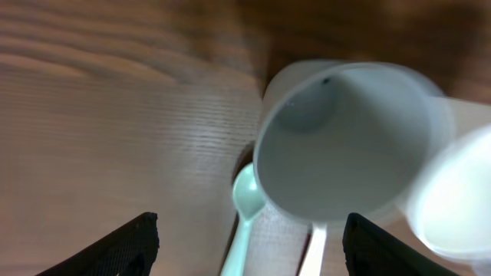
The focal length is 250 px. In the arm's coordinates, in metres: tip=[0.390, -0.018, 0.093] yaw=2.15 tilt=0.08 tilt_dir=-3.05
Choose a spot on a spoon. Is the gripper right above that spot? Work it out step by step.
Spoon: at (249, 202)
Where the gripper would land: (241, 134)
Offset right in the image ≈ 0.007 m
Offset up in the image ≈ -0.059 m
Image right, in the arm's axes = (cos(yaw), sin(yaw)) = (cos(2.15), sin(2.15)) = (-0.547, 0.837)
Image up, in the arm's axes = (-sin(yaw), cos(yaw)) = (-0.837, -0.547)
Move = offset right * image right + offset up * image up = 0.007 * (-0.547, 0.837) + (-0.059) * (-0.837, -0.547) = (0.046, 0.038) m
Goal = tip + move = (0.390, -0.018) + (0.046, 0.038) = (0.436, 0.020) m
Distance to move = sqrt(0.046^2 + 0.038^2) = 0.060 m
Lined up (within 0.02 m)? 0.060 >= 0.02, so no
